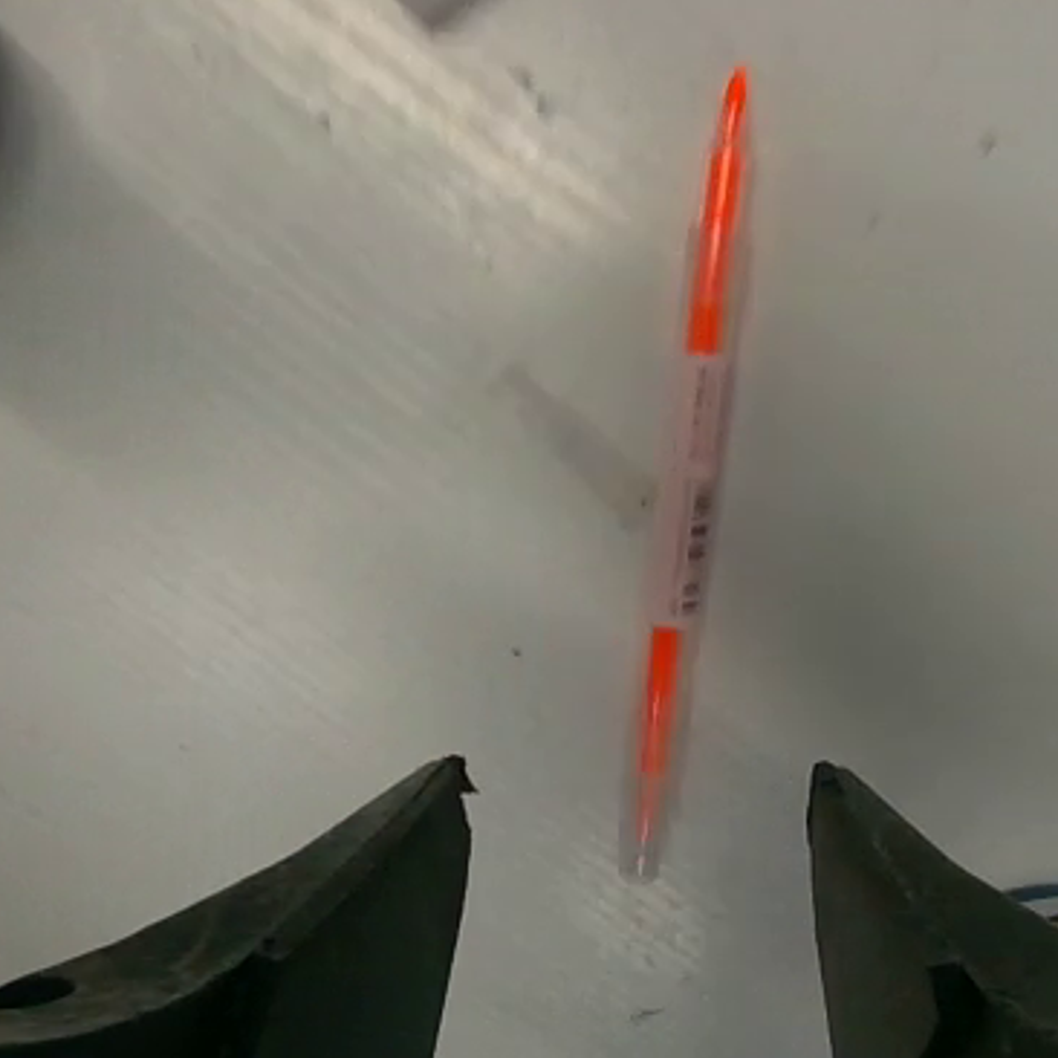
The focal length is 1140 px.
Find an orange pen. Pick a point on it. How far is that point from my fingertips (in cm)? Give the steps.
Where the fingertips would meet: at (633, 795), depth ~ 14.9 cm
Orange pen: at (689, 498), depth ~ 19.8 cm
Ahead = object depth - fingertip depth = 19.8 - 14.9 = 4.9 cm
Right of the fingertips ~ 0.8 cm
Down from the fingertips ~ -4.5 cm
Distance = sqrt(ahead**2 + right**2 + down**2) = sqrt(4.9**2 + 0.8**2 + (-4.5)**2) = 6.7 cm
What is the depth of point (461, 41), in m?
0.182
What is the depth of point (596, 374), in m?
0.198
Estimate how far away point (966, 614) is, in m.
0.215
